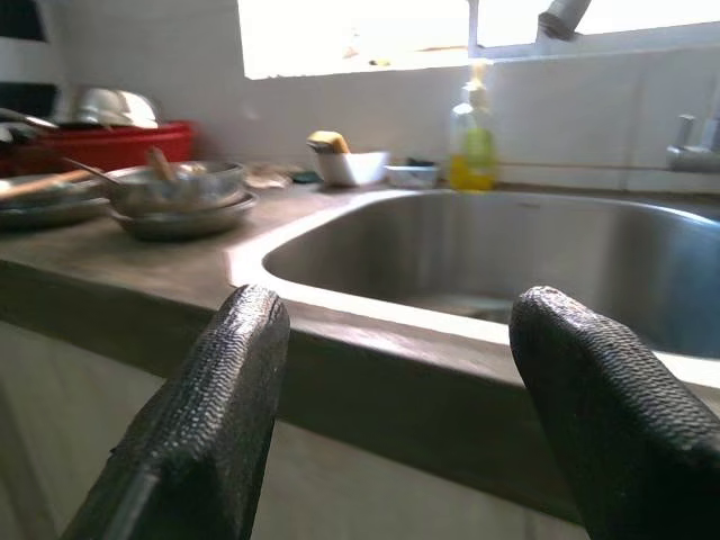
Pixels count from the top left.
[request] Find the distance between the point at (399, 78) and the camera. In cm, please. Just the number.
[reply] 77.6
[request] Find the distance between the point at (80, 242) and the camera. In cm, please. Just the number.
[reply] 49.5
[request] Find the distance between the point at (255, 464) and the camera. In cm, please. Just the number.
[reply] 7.2
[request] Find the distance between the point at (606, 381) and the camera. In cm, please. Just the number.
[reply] 6.7
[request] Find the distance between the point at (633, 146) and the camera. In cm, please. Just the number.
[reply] 64.4
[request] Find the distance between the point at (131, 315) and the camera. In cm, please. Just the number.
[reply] 36.4
